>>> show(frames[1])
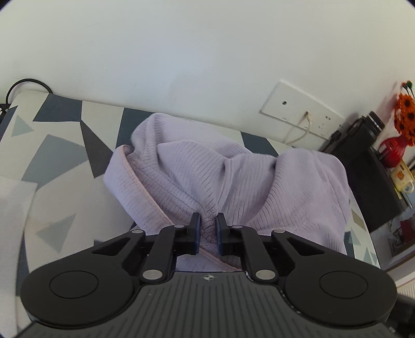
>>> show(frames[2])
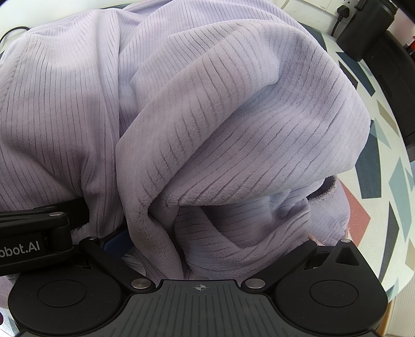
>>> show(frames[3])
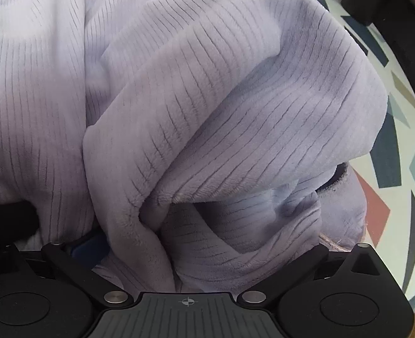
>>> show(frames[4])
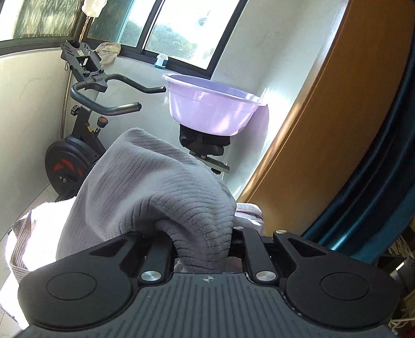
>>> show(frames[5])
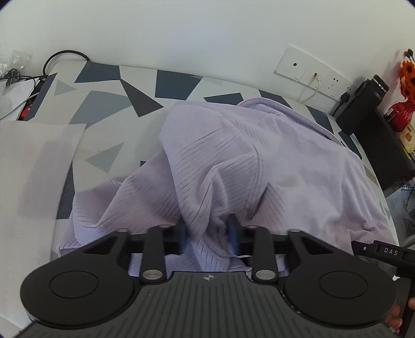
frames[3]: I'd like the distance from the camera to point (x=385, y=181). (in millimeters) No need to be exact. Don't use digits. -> Two hundred thirty-seven millimetres
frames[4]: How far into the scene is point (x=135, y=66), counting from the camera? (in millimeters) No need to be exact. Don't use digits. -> Nine hundred seventy-eight millimetres
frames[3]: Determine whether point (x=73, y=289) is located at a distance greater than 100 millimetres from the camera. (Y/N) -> N
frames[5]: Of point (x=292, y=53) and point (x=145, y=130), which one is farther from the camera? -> Point (x=292, y=53)
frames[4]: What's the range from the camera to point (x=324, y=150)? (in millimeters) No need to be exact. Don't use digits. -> Four hundred ninety-nine millimetres
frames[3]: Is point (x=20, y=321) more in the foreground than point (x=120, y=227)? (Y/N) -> Y
